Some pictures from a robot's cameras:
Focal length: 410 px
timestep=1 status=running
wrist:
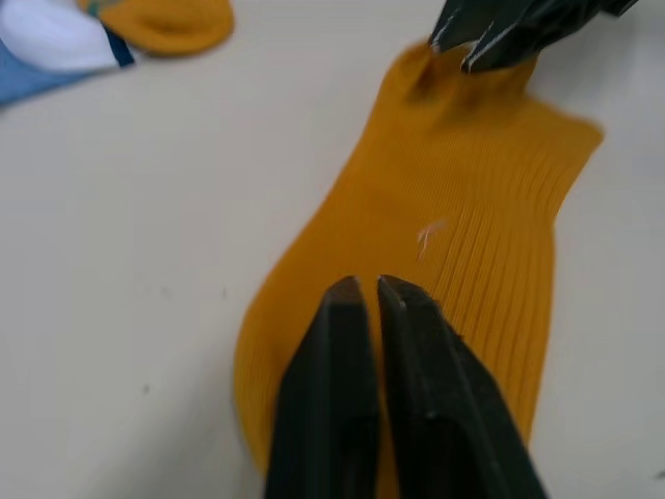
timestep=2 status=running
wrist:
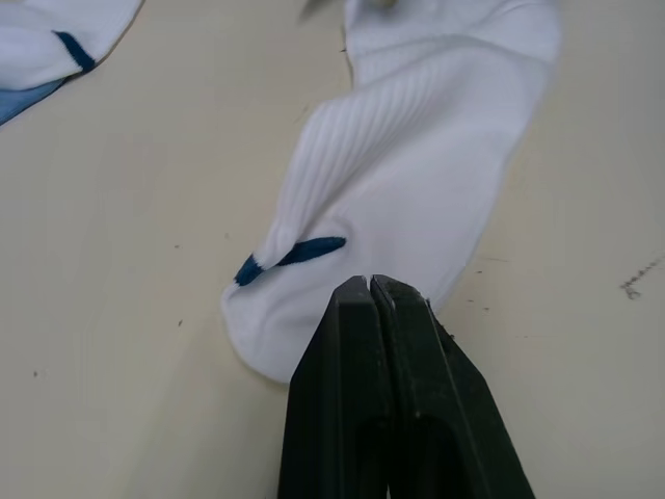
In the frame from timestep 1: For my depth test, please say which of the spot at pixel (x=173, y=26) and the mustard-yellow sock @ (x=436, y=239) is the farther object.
the spot at pixel (x=173, y=26)

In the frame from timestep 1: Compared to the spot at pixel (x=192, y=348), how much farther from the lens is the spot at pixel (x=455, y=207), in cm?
2.8 cm

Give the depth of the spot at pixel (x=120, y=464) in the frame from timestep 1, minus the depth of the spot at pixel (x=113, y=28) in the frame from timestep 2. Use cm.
-13.2 cm

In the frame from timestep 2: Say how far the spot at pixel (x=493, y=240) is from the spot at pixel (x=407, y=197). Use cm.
2.9 cm

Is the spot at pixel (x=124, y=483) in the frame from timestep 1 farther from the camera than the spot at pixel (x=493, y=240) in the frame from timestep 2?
no

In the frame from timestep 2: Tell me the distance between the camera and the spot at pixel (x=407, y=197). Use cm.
12.9 cm

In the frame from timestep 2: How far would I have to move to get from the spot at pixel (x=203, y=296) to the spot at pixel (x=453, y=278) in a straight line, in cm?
7.4 cm

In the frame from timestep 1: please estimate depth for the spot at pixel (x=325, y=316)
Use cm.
7.5 cm

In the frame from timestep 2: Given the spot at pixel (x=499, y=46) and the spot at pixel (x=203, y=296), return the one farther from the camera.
the spot at pixel (x=499, y=46)

